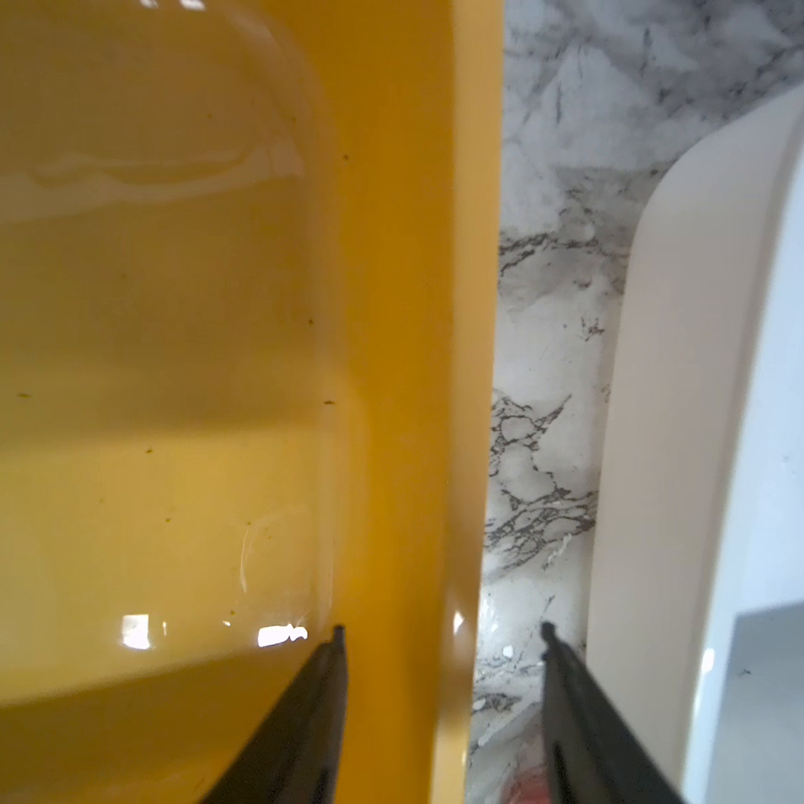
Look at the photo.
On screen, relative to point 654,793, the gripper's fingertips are higher.
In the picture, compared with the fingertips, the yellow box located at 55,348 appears higher.
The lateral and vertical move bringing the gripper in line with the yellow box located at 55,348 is 9.6 centimeters left and 5.0 centimeters up.
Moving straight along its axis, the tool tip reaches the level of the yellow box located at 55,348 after 4.6 centimeters.
